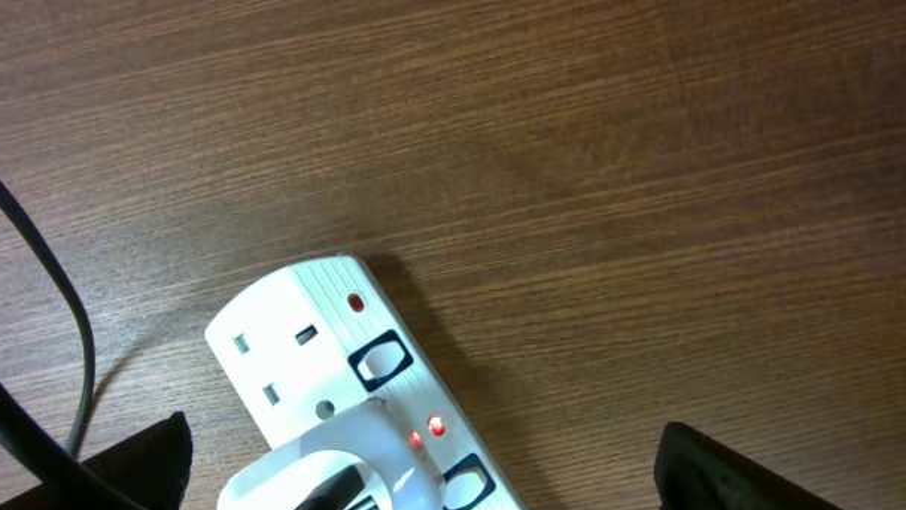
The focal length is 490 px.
the red light at 437,427 left/right from fingers: right 4 mm
forward distance from the jaw tips along the approach axis to the red light at 437,427: 64 mm
